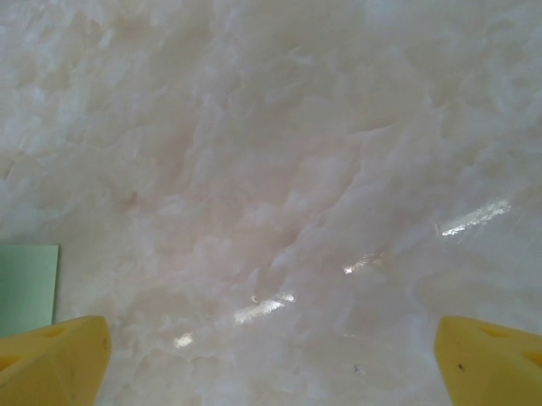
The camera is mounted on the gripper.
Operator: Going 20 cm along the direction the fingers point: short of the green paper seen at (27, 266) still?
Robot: No.
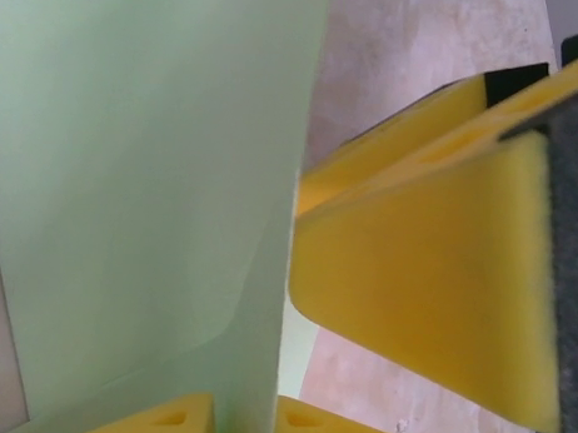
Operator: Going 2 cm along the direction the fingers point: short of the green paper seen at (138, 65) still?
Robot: Yes.
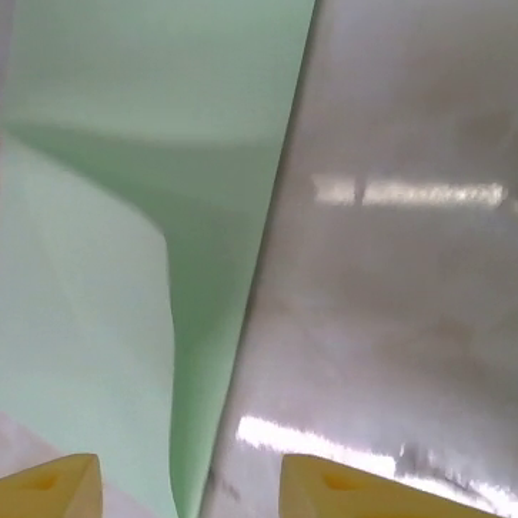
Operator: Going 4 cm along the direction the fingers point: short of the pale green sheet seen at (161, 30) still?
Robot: Yes.
